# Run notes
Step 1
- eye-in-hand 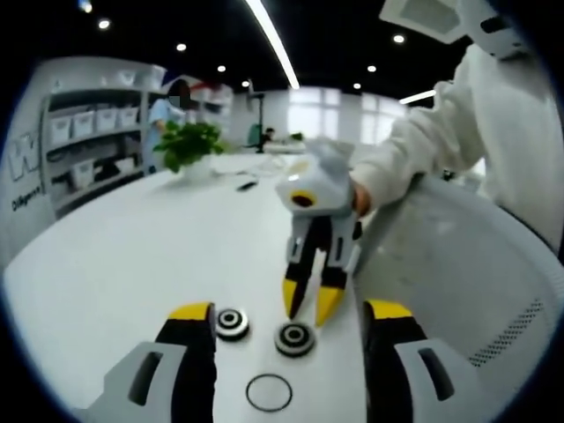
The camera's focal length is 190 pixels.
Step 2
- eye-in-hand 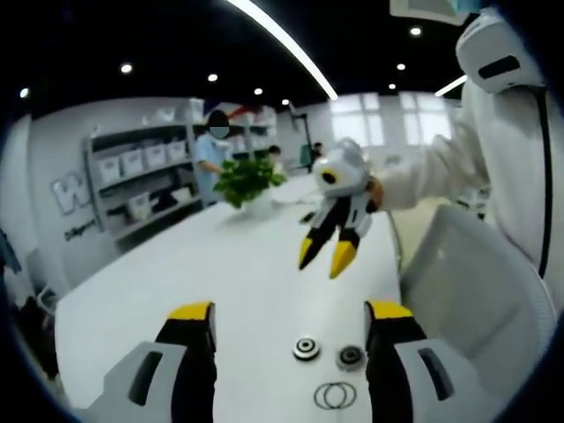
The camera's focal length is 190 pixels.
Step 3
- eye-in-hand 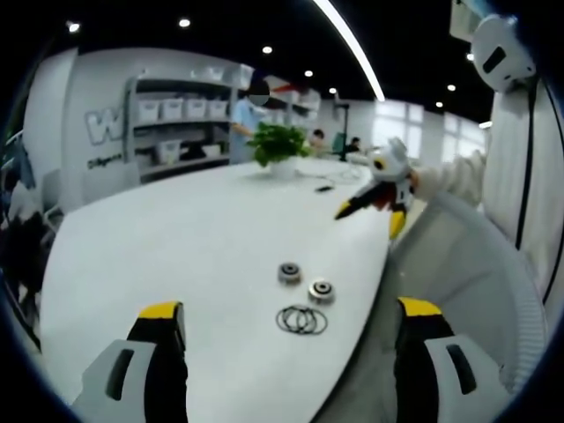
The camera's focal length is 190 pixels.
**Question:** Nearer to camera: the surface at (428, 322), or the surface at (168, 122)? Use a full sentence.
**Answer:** From the camera's viewpoint, the closer of the surface at (428, 322) and the surface at (168, 122) is the surface at (428, 322).

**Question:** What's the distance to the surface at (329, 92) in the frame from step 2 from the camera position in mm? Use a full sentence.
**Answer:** The surface at (329, 92) in the frame from step 2 is at a depth of 3986 mm.

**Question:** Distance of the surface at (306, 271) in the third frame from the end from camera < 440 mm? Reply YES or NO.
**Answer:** YES

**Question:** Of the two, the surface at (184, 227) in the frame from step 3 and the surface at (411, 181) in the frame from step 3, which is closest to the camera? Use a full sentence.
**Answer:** Of the surface at (184, 227) in the frame from step 3 and the surface at (411, 181) in the frame from step 3, the lower depth value goes to the surface at (411, 181) in the frame from step 3.

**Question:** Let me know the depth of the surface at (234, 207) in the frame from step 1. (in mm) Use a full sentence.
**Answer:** The depth of the surface at (234, 207) in the frame from step 1 is 530 mm.

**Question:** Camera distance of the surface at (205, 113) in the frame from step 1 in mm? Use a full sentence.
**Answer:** The estimated depth of the surface at (205, 113) in the frame from step 1 from the camera is 3209 mm.

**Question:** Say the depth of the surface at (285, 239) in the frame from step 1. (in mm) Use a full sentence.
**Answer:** The distance between the lens and the surface at (285, 239) in the frame from step 1 is 383 mm.

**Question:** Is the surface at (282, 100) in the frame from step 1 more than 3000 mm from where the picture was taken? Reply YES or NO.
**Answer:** YES

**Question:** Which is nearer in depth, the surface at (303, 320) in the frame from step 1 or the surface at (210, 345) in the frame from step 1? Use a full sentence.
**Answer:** In the depth comparison of the surface at (303, 320) in the frame from step 1 and the surface at (210, 345) in the frame from step 1, the closer one is the surface at (210, 345) in the frame from step 1.

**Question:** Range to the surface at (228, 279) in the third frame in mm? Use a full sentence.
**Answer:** From where the picture was taken, the surface at (228, 279) in the third frame is about 299 mm away.

